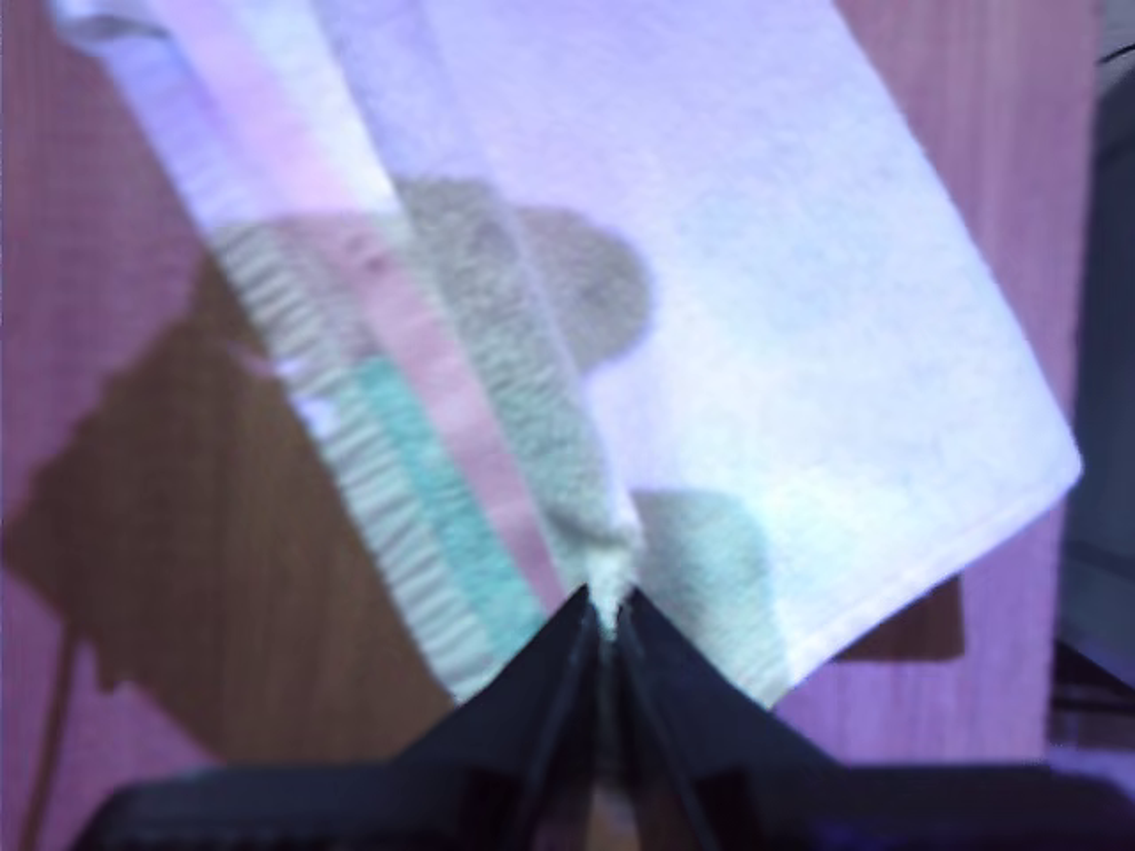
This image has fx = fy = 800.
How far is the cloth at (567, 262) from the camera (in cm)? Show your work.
True span ≈ 14.1 cm
Edge pixels: (302, 416), (879, 82)
Span in pixels = √((879 − 302)² + (416 − 82)²) = 667 px
Depth = focal length × true span ÷ span in pixels = 800 × 14.1 ÷ 667 = 16.9 cm
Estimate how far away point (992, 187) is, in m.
0.17
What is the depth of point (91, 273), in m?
0.18
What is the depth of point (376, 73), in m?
0.17
